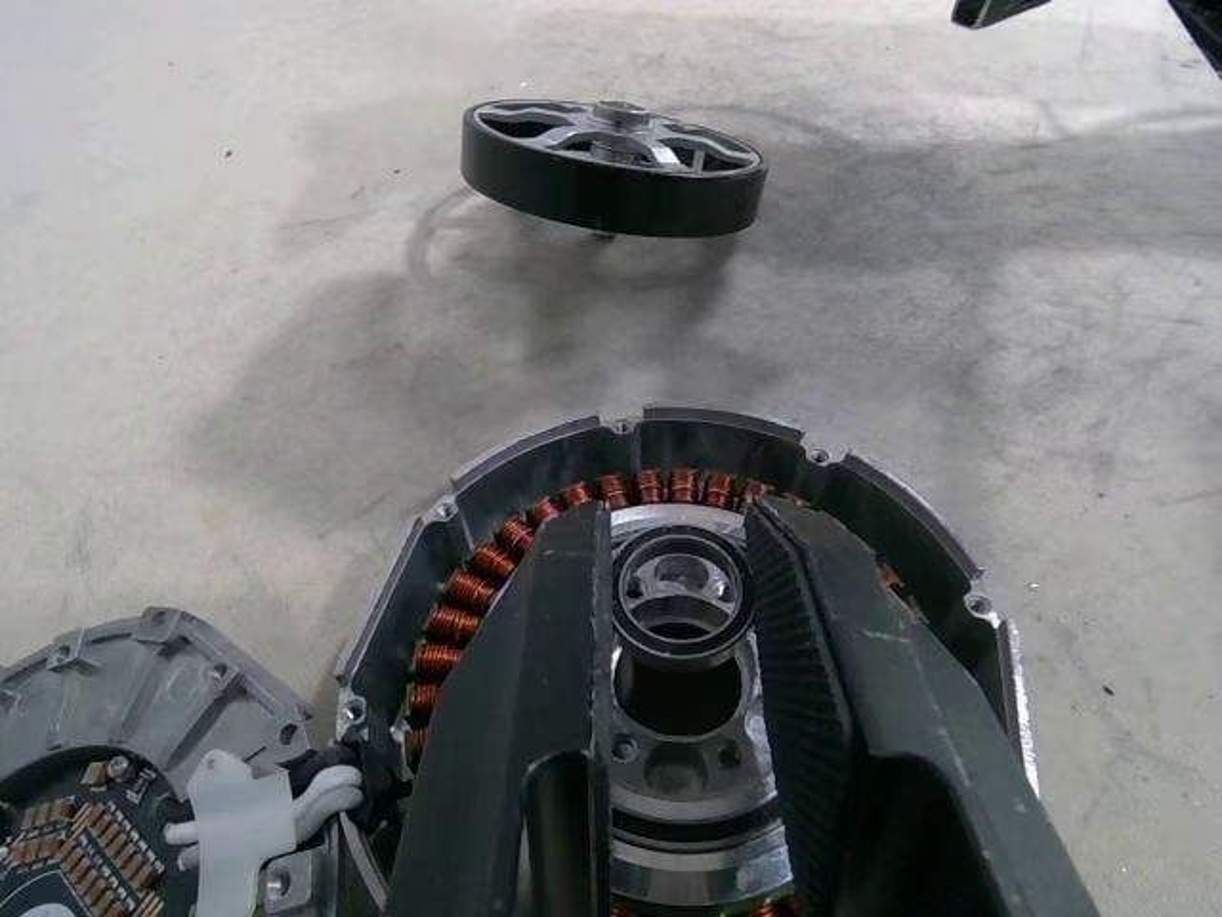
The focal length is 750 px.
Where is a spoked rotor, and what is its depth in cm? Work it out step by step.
Pixel: (611, 169)
Edge pixels: (461, 156), (764, 178)
Span in pixels = sqrt((764 - 461)**2 + (178 - 156)**2) = 304 px
Real span ~ 7.7 cm
Depth = focal length * real span / span in pixels = 750 * 7.7 / 304 = 19.0 cm
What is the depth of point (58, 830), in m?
0.107
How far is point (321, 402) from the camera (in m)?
0.178
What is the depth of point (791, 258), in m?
0.208
